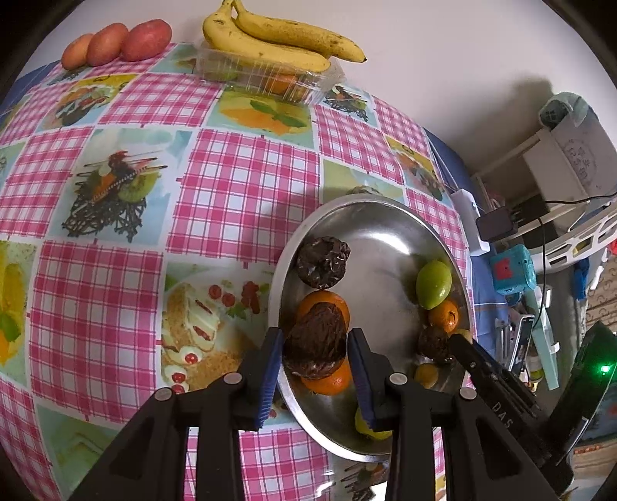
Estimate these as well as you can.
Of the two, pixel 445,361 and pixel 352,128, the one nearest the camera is pixel 445,361.
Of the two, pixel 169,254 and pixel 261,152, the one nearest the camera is pixel 169,254.
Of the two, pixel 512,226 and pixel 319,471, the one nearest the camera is pixel 319,471.
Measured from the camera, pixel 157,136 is 156 millimeters away.
